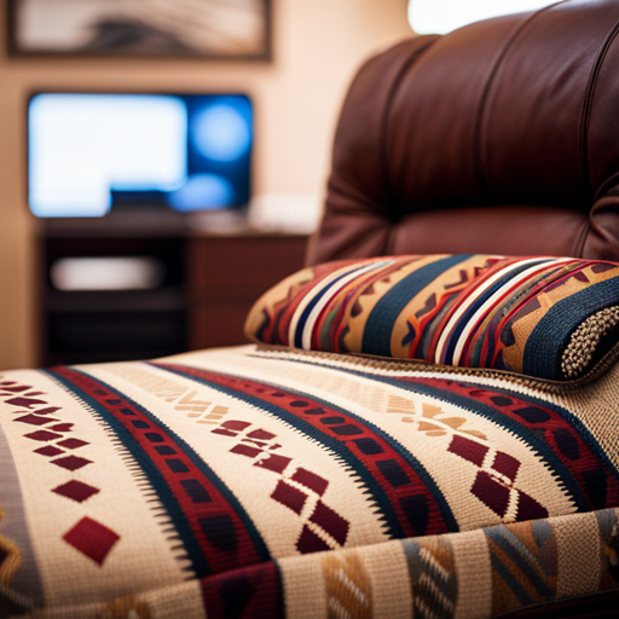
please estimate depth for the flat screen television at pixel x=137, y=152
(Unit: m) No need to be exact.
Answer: 4.61 meters
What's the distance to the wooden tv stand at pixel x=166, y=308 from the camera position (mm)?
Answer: 4378 millimeters
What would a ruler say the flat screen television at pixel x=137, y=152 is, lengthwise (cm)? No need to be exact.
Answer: 89 centimeters
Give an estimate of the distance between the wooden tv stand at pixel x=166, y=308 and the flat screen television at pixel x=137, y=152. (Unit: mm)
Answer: 678 millimeters
